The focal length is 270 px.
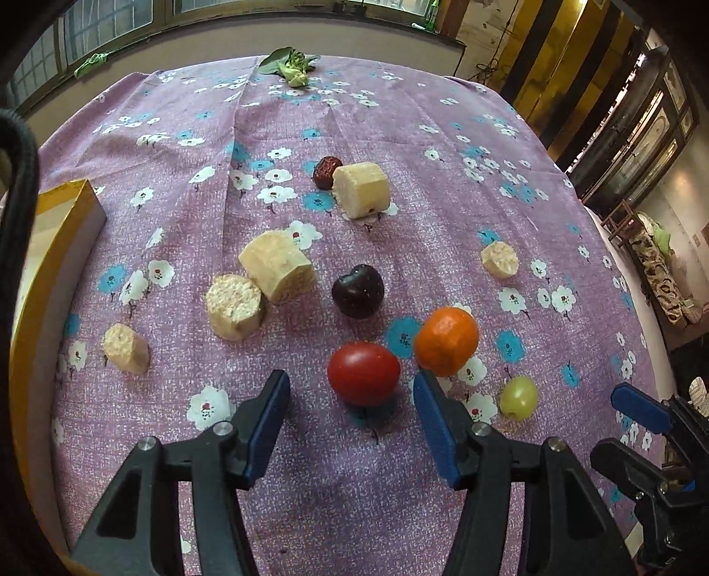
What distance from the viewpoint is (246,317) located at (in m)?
0.125

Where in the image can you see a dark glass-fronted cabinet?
[652, 129]

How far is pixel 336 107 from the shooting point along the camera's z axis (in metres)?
0.268

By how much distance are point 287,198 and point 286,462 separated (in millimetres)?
164

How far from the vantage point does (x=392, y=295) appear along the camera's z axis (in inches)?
6.23

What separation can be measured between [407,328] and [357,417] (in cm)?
5.7

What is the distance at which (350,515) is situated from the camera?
101 millimetres

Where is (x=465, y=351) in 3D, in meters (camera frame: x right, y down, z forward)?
(0.055, 0.022, 0.121)

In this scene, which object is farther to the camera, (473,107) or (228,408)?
(473,107)

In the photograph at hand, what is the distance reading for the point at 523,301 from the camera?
17.7 centimetres

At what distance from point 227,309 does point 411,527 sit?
0.474 ft

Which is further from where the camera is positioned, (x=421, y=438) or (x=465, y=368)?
(x=465, y=368)

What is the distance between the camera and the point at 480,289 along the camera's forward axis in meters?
0.174

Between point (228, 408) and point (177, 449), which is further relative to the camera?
point (228, 408)

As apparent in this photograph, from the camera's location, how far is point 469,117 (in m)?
0.345

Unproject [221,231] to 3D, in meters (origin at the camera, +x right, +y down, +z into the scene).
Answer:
(-0.080, -0.046, 0.150)

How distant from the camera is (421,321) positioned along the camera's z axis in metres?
0.156

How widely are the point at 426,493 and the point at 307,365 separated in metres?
0.092
